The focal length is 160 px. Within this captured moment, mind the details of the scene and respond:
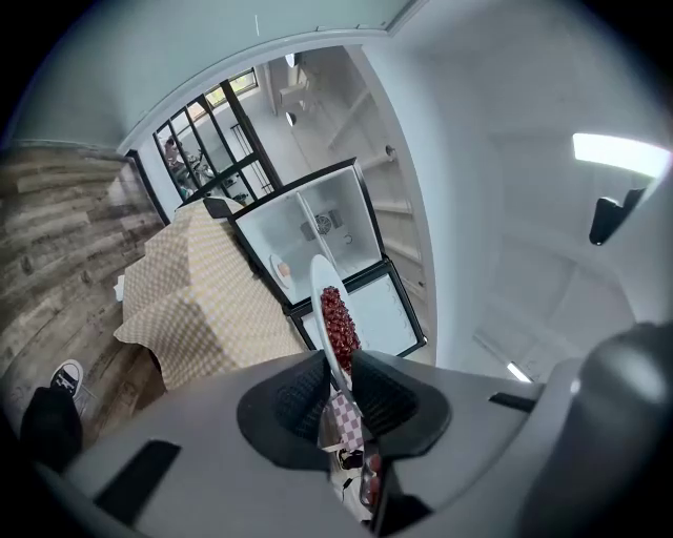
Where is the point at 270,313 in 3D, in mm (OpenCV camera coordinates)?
(-229, 151, 506)

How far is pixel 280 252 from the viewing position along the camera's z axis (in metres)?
0.724

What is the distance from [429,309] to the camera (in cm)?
243.7

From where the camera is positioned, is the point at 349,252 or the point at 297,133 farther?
the point at 297,133

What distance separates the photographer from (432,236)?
5.398ft

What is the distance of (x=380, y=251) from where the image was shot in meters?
0.629

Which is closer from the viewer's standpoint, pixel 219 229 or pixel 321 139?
pixel 219 229

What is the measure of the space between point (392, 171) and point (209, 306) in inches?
164.94

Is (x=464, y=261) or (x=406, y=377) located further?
(x=464, y=261)

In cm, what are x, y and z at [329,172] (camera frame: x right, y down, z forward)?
(-2.7, -30.7, 45.8)

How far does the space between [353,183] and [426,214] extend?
1.365m

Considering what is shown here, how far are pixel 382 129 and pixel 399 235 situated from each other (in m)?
2.728

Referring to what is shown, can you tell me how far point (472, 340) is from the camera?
3091 millimetres

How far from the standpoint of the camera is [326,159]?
184.27 inches

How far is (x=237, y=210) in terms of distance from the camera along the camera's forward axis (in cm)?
62.9

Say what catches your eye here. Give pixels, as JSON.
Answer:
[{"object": "plate", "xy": [320, 277]}]

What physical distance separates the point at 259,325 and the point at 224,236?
0.987ft

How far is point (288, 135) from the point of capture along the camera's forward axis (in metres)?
4.285
